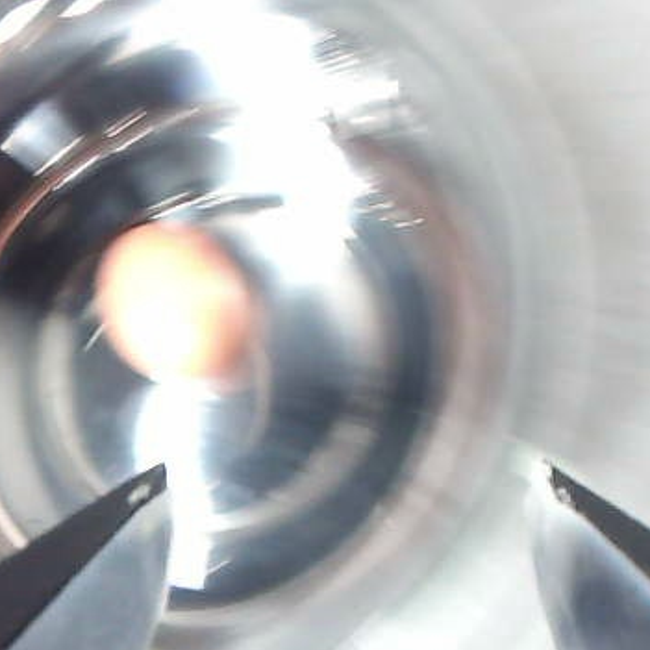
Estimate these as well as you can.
Is the egg at (176, 302) in the direction the gripper goes when it moves left in the camera image?
yes
Which image direction, right or left, takes a centred tool toward the egg at (176, 302)?
left
